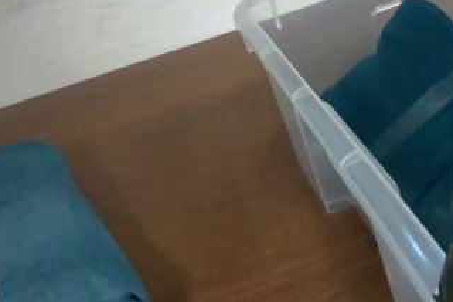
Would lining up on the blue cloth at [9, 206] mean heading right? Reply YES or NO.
NO
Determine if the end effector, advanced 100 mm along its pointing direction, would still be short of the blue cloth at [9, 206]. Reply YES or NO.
YES
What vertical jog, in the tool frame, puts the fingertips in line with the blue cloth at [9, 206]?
down 139 mm
